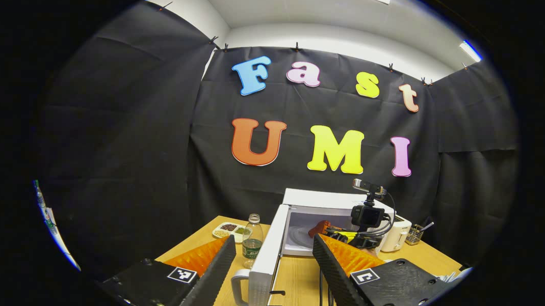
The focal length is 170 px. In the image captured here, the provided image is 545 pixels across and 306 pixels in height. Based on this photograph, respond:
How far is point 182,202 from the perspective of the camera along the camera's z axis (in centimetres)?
79.9

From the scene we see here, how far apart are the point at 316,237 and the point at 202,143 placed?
0.885 metres

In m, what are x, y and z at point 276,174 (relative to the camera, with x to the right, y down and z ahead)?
(0.022, 0.135, 0.880)

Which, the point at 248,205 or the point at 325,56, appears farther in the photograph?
the point at 325,56

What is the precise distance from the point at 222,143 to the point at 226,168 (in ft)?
0.540

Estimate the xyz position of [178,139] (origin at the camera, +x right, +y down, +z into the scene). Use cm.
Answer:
(-51.6, -9.2, 78.5)

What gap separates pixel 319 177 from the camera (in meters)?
0.877

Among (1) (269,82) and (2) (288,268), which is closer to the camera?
(2) (288,268)

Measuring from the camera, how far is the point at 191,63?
77.4 centimetres

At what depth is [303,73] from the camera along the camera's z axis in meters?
0.960

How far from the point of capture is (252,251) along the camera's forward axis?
373mm

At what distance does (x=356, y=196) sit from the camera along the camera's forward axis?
632mm

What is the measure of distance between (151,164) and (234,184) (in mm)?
477

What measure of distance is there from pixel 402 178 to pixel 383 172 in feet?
0.544

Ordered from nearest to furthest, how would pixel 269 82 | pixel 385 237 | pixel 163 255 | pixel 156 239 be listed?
1. pixel 163 255
2. pixel 385 237
3. pixel 156 239
4. pixel 269 82

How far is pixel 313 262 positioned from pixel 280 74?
1.164m

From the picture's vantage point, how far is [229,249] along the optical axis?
4.49 inches

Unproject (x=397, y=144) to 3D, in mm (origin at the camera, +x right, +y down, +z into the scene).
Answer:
(799, -83, 819)

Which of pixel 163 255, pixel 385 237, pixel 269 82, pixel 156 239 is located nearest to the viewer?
pixel 163 255

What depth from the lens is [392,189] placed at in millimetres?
789

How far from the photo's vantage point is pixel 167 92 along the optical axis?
0.687m

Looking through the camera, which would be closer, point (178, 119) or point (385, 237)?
point (385, 237)

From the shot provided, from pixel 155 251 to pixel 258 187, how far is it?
0.782 m
